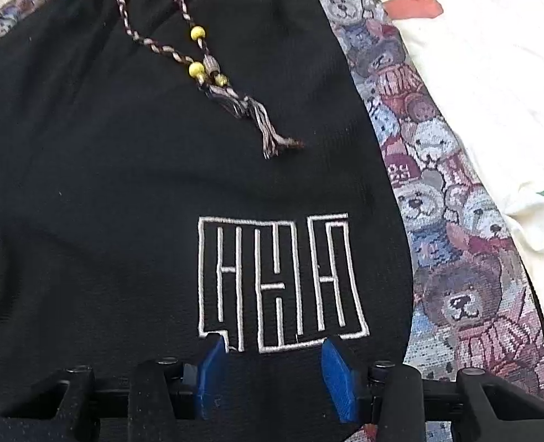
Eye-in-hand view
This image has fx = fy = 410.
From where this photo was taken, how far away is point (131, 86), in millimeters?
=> 293
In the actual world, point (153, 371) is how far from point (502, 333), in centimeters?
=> 17.4
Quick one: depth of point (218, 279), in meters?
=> 0.211
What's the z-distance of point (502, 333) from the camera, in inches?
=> 7.0
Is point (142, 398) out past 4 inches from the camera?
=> nope
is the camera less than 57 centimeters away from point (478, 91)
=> yep
